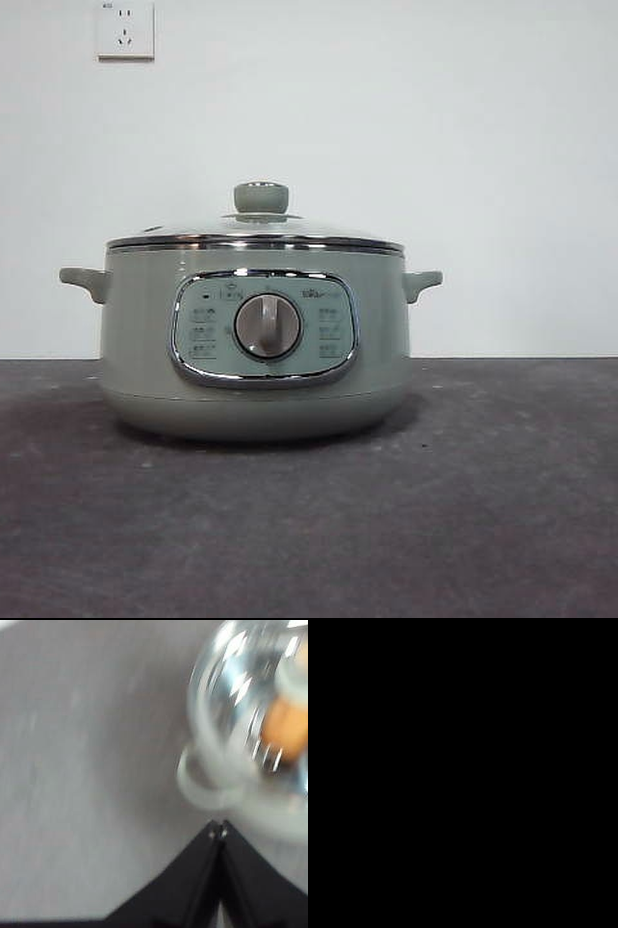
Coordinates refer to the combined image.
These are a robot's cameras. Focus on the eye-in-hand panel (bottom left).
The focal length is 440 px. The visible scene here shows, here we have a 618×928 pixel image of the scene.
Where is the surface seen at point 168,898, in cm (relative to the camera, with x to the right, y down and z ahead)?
(0.3, 2.4, 8.7)

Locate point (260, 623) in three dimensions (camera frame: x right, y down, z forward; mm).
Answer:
(110, -158, 440)

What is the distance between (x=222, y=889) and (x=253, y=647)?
0.377 meters

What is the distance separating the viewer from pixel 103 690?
64.7 centimetres

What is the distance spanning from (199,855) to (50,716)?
579 millimetres

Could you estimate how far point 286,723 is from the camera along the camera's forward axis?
0.400 m

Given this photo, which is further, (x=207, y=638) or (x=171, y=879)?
(x=207, y=638)

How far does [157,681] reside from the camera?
62.9 centimetres

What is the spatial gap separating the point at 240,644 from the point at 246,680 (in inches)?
1.47

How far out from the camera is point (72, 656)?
2.251 feet

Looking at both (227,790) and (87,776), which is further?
(87,776)

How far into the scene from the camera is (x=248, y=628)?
44.1cm

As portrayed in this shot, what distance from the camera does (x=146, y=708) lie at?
2.023 feet

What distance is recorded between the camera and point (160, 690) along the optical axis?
62.2cm

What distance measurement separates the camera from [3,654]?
0.723 metres

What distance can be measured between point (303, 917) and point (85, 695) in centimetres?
60.6

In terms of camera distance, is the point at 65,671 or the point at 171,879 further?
the point at 65,671

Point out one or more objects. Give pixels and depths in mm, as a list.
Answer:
- potato [288,730]: 407 mm
